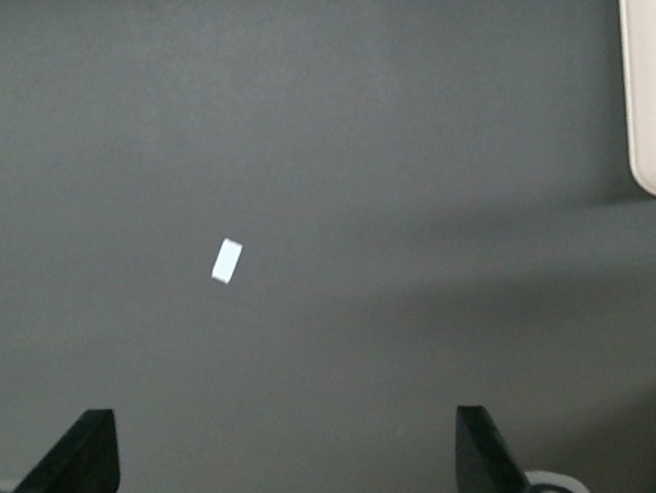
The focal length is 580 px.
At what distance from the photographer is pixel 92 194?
52.2cm

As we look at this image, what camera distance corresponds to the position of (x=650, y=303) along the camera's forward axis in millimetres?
514

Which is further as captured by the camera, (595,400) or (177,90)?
(595,400)

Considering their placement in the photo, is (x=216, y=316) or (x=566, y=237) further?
(x=216, y=316)

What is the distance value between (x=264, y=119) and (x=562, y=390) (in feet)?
1.197

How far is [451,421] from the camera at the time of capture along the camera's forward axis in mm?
552

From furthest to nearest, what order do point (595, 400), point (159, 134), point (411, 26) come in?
point (595, 400) > point (159, 134) > point (411, 26)

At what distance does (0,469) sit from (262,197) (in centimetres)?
39.7

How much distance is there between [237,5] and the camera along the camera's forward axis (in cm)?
47.6

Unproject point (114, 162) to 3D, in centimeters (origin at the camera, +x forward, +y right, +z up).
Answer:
(51.3, -19.0, 7.5)

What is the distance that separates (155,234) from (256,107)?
0.149 metres

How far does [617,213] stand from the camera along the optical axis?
0.498 meters

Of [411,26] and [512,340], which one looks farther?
[512,340]

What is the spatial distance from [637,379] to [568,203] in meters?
0.178

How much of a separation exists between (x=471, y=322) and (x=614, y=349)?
13.1 centimetres

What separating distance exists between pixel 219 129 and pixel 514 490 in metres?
0.436

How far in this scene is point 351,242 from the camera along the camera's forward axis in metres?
0.518

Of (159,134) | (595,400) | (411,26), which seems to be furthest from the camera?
(595,400)

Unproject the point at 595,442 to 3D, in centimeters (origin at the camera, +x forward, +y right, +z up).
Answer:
(54.8, 25.0, -18.3)

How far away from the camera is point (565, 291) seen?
1.695 feet

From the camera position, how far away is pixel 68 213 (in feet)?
1.730

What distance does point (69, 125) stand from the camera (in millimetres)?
508

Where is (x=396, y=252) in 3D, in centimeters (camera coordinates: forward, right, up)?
(51.8, 6.0, -0.5)
